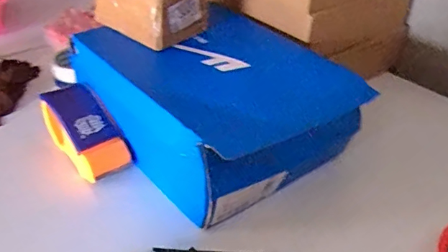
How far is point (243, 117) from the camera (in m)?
0.607
